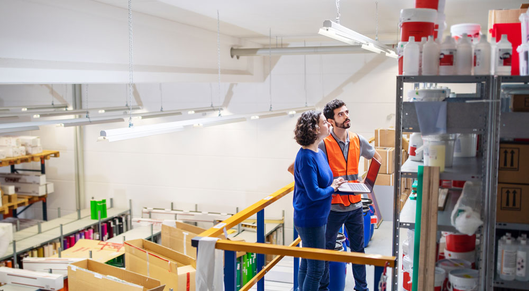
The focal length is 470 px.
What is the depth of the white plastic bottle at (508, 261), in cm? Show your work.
Endpoints: (508, 236), (506, 280)
Real span ≈ 25.0 cm
Span in the image = √((508 − 506)² + (280 − 236)²) = 44 px
Distance from the camera = focal length × real span / span in the image = 470 × 25.0 / 44 = 267.0 cm
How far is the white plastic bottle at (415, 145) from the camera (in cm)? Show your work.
Endpoints: (415, 132), (415, 161)
Real span ≈ 19.5 cm
Span in the image = 161 − 132 = 29 px
Distance from the camera = focal length × real span / span in the image = 470 × 19.5 / 29 = 316.0 cm
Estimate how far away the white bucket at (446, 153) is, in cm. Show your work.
Endpoints: (441, 134), (441, 171)
Real span ≈ 22.2 cm
Span in the image = 171 − 134 = 37 px
Distance from the camera = focal length × real span / span in the image = 470 × 22.2 / 37 = 282.0 cm
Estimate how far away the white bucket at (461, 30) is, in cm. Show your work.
Endpoints: (449, 30), (480, 32)
Real span ≈ 18.1 cm
Span in the image = √((480 − 449)² + (32 − 30)²) = 31 px
Distance from the camera = focal length × real span / span in the image = 470 × 18.1 / 31 = 274.4 cm
